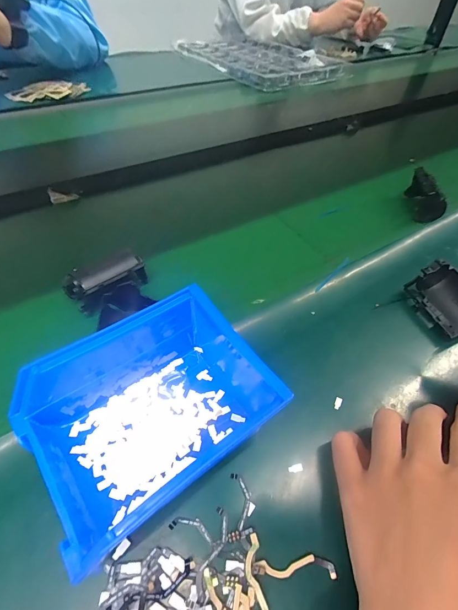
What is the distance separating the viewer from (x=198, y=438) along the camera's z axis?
0.730 feet

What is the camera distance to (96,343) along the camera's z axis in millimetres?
196

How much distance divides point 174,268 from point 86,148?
1.422 ft

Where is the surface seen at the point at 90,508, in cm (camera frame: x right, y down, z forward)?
(-8.3, 12.3, 18.5)

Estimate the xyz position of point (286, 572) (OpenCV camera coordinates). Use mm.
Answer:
(35, 164, 180)

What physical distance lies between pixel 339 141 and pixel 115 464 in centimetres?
67.4

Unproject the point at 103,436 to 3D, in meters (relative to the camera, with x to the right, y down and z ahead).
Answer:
(-0.090, 0.095, 0.222)

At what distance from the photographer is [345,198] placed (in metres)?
0.45

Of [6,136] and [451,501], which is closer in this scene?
[451,501]

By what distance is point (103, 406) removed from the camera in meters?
0.23

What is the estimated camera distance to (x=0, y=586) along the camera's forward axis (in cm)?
17.6

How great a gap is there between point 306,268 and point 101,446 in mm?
276

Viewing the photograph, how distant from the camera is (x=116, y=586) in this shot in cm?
17.1

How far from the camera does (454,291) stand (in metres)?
0.32

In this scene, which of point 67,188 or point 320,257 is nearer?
point 320,257

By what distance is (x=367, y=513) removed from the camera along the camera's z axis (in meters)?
0.17

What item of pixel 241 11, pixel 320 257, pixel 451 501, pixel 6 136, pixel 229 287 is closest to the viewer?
pixel 451 501

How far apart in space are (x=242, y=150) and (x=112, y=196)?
23.7 centimetres

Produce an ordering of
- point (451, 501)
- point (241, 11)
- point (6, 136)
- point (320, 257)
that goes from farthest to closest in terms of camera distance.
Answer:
point (241, 11)
point (6, 136)
point (320, 257)
point (451, 501)

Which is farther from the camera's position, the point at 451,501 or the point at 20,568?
the point at 20,568

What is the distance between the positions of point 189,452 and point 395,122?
0.80 metres

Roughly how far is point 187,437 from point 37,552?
0.353 feet

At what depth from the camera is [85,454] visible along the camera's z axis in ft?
0.70
